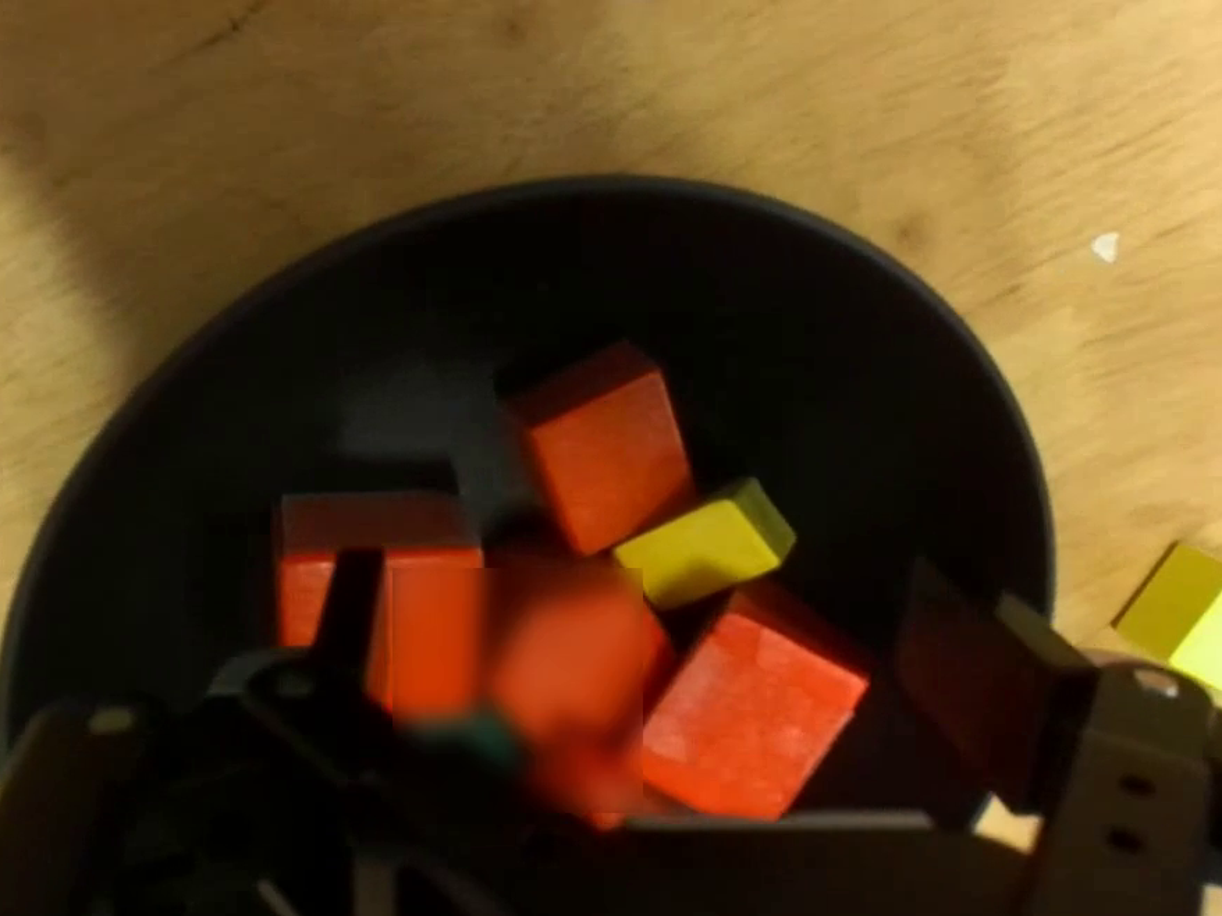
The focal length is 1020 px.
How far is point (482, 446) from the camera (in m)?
0.21
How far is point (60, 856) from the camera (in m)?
0.09
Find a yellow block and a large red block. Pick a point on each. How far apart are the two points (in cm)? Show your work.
Yellow block: pixel (714, 547), depth: about 20.1 cm
Large red block: pixel (585, 656), depth: about 19.9 cm
Difference in the image plane: about 3.3 cm
Depth difference = 20.1 - 19.9 = 0.2 cm
Total distance = sqrt(difference in the image plane^2 + depth difference^2) = sqrt(3.3^2 + 0.2^2) = 3.3 cm
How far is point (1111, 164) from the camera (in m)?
0.22
